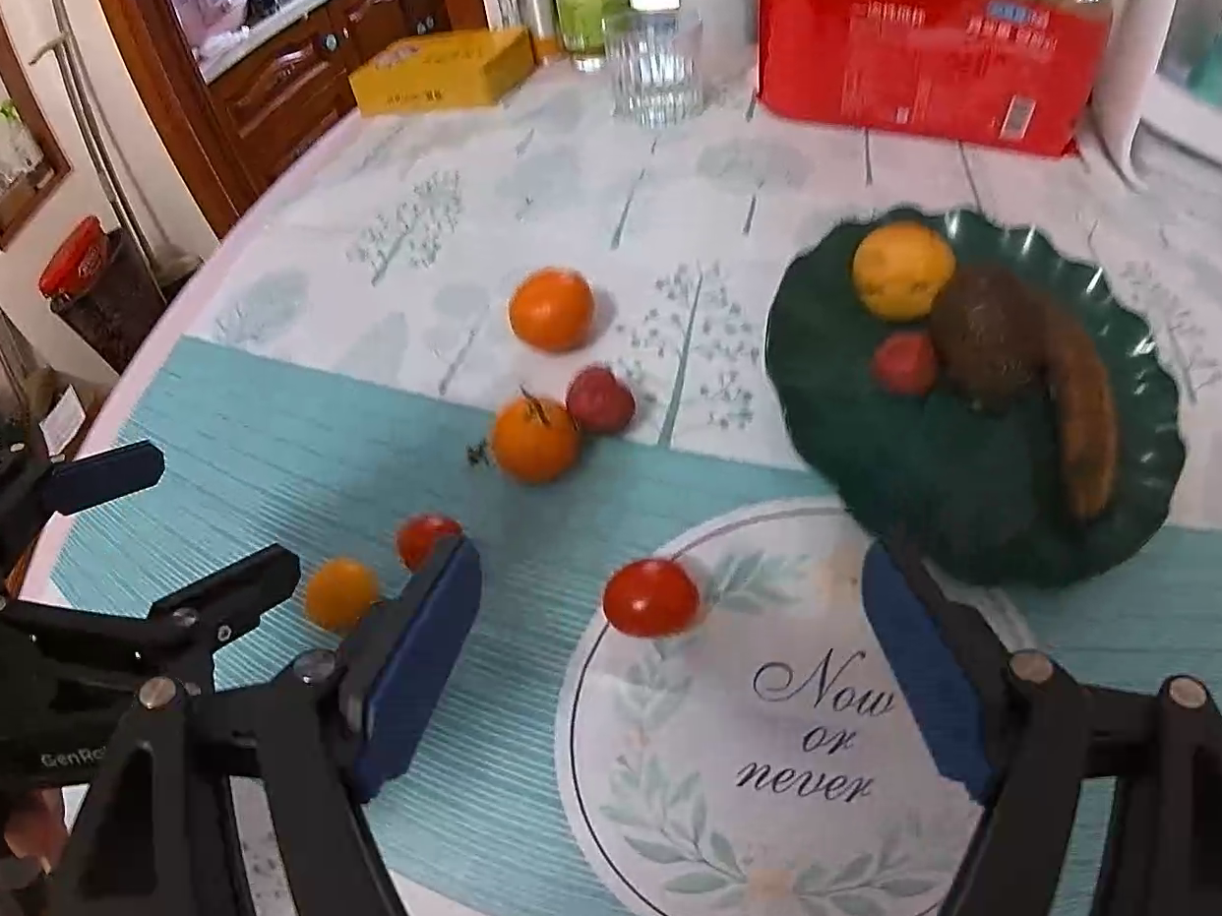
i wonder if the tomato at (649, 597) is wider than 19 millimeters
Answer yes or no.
yes
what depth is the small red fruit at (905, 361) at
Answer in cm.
26.8 centimeters
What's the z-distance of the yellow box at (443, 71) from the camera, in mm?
497 millimeters
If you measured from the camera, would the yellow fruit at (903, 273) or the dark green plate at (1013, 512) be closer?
the dark green plate
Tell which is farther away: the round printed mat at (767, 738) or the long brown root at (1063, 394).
the long brown root
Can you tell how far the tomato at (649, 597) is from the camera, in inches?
8.6 inches
